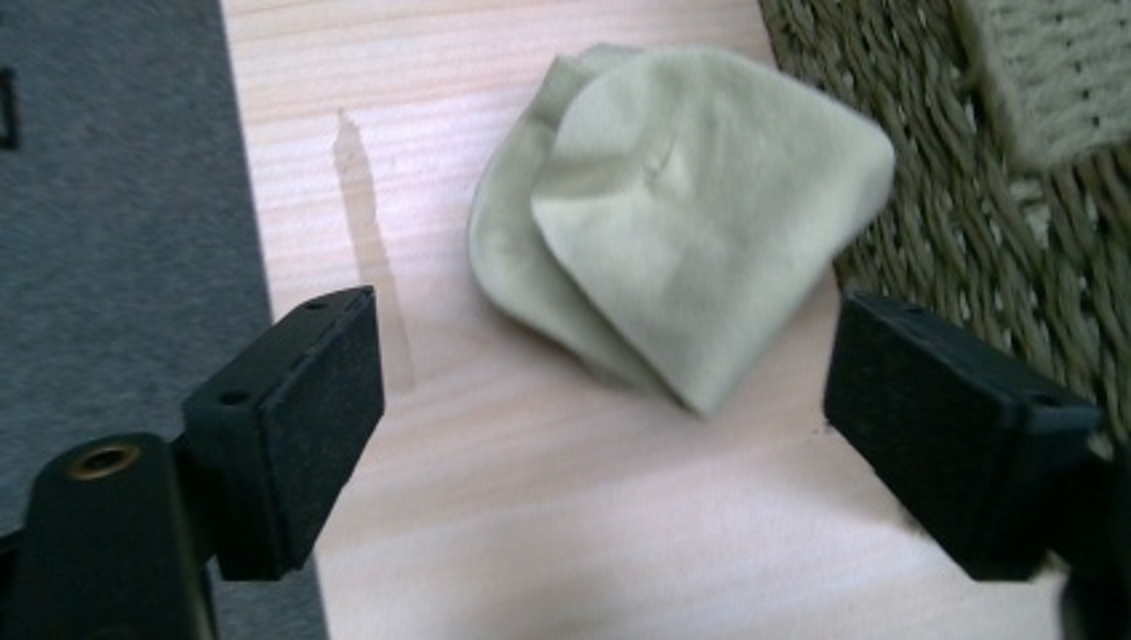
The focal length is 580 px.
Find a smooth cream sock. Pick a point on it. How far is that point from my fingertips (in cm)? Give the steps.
Where the fingertips would meet: at (617, 330), depth ≈ 11.2 cm
Smooth cream sock: at (713, 185), depth ≈ 14.5 cm
Forward = object depth - fingertip depth = 14.5 - 11.2 = 3.3 cm
Right of the fingertips ≈ 2.7 cm
Down from the fingertips ≈ -3.6 cm
Distance = √(forward² + right² + down²) = √(3.3² + 2.7² + (-3.6)²) = 5.6 cm
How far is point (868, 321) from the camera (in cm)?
8.8
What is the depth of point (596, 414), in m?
0.178
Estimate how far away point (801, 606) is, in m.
0.176
